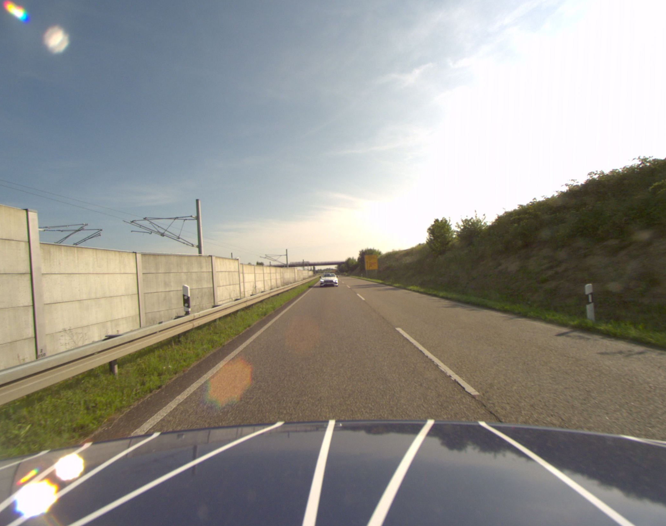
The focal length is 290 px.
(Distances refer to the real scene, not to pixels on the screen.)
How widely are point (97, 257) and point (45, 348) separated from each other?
13.0 ft

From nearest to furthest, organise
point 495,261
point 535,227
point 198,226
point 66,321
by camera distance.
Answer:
point 66,321, point 535,227, point 495,261, point 198,226

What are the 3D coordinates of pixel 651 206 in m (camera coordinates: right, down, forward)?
(12.44, -2.18, 11.53)

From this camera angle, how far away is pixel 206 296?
18.2m

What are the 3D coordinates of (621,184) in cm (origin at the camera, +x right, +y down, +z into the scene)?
(1437, -384, 1474)

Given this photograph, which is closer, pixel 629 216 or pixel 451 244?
pixel 629 216

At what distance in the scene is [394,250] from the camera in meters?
72.4

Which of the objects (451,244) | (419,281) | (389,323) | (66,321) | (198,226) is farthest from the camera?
(451,244)

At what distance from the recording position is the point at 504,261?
1863 centimetres

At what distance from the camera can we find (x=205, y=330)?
7.94m

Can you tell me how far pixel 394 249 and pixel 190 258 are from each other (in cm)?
6260

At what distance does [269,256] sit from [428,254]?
38.0m

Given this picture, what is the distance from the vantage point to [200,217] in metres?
21.8

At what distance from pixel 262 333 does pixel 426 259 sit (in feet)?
110

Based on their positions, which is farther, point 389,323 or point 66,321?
point 66,321

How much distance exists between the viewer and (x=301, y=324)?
9.24m

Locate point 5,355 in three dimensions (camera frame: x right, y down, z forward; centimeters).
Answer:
(-939, 266, 823)

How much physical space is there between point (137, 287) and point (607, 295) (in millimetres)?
19079

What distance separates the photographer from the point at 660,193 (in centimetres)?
1216

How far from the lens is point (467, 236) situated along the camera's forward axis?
28.2 metres

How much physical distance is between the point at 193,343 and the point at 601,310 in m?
11.9

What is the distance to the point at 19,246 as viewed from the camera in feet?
29.2

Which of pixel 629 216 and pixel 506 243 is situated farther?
pixel 506 243
